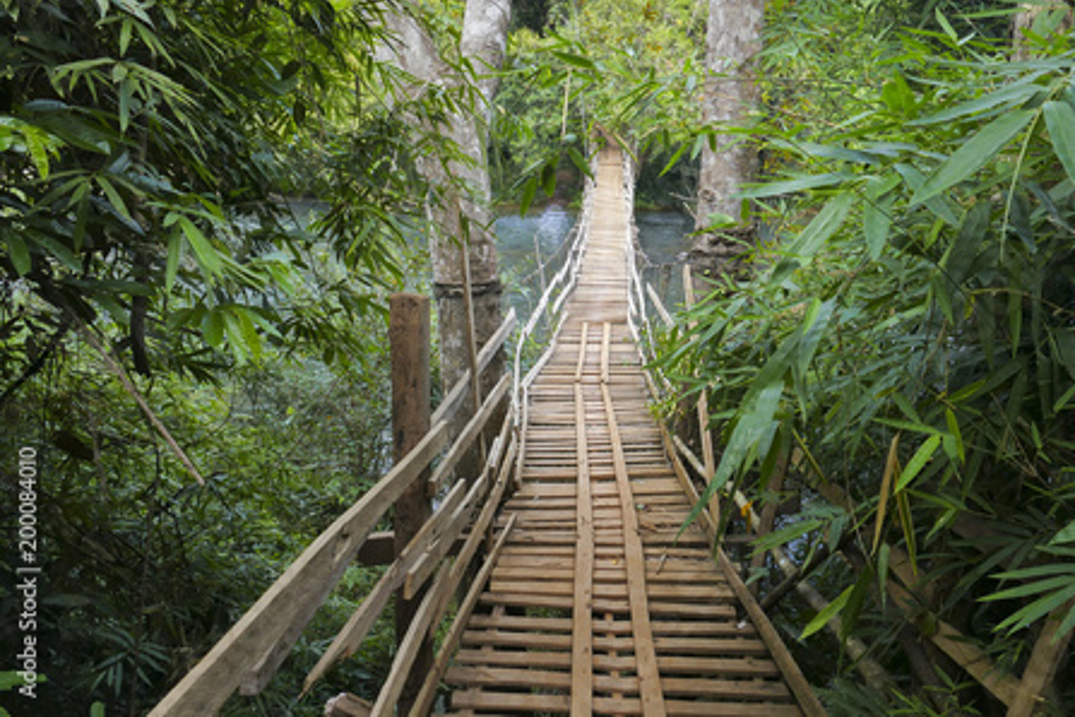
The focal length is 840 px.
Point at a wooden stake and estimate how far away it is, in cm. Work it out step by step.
Pixel: (407, 439)
Opposite edges: (407, 294), (407, 703)
Size in pixels = 703 − 294 = 409 px
True size ≈ 163.1 cm
Distance from the camera = focal length × true size ÷ size in pixels = 840 × 163.1 ÷ 409 = 335.0 cm
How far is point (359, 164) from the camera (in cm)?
329.0
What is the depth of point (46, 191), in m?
2.286
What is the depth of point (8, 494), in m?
3.133
